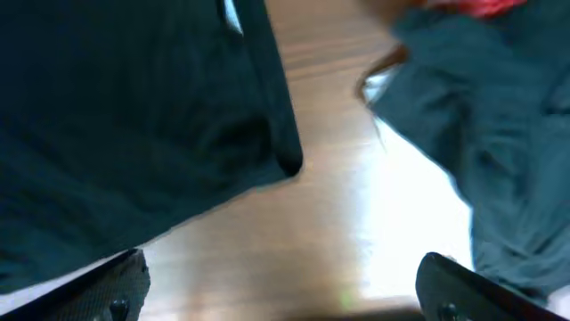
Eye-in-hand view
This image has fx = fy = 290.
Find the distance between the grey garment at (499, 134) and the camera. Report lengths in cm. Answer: 22.9 centimetres
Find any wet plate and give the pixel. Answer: Wet plate not found
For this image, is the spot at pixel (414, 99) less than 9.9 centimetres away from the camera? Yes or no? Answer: No
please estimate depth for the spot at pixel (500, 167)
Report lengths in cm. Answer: 24.2 centimetres
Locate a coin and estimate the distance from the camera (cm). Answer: Not in view
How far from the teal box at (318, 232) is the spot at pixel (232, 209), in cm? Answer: No teal box in this image
